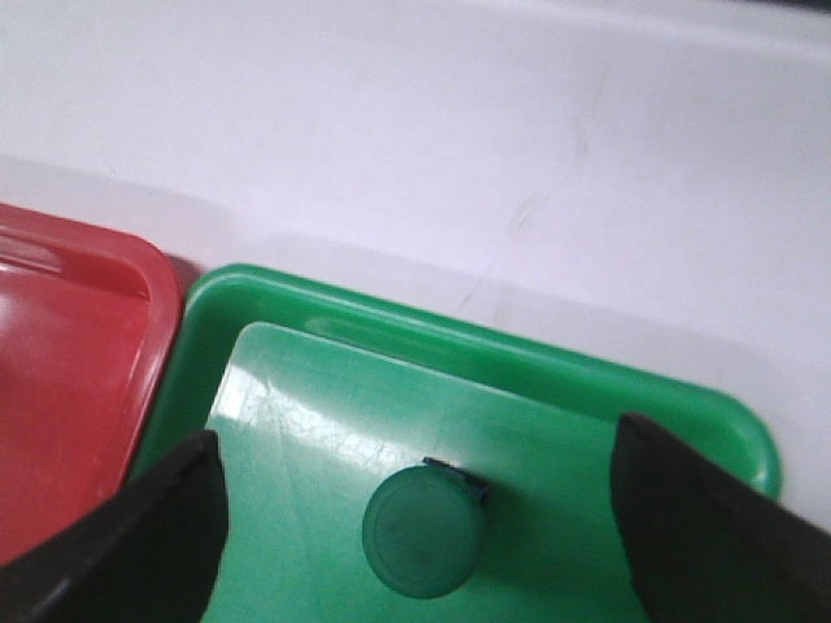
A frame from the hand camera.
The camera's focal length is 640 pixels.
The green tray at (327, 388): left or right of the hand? left
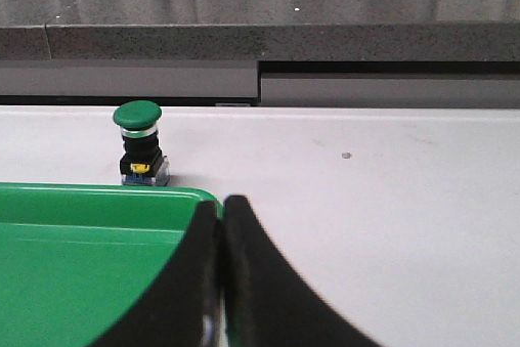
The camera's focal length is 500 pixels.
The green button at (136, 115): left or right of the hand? left
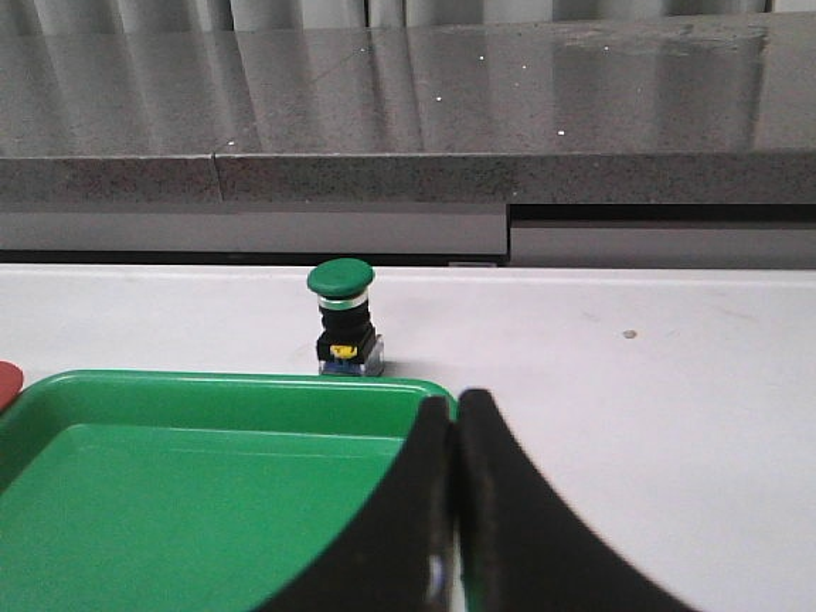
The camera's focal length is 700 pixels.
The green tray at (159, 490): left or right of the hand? left
